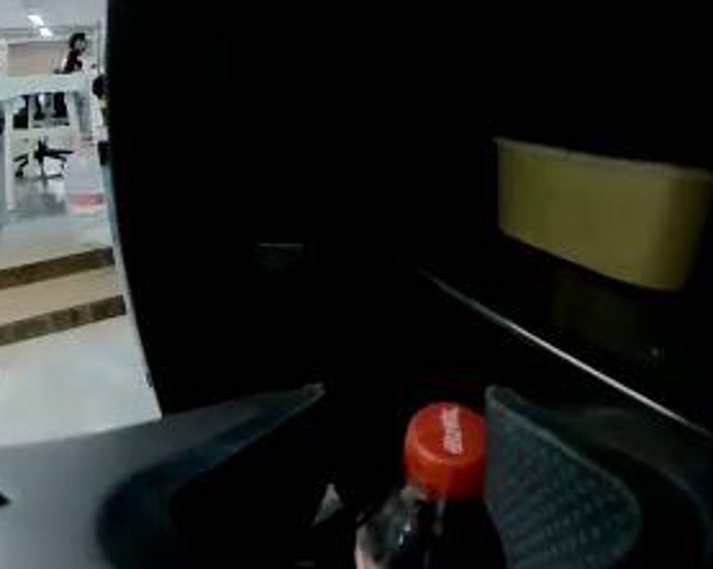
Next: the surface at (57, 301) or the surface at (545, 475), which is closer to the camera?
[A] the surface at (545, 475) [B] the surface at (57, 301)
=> [A]
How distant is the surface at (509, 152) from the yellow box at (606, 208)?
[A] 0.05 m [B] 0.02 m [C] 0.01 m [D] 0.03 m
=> [A]
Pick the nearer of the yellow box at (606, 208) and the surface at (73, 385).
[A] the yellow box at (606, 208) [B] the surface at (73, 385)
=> [A]
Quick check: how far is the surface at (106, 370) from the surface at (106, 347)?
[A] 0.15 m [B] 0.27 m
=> [A]
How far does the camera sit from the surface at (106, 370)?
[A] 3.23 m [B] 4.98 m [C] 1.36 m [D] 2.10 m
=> [C]
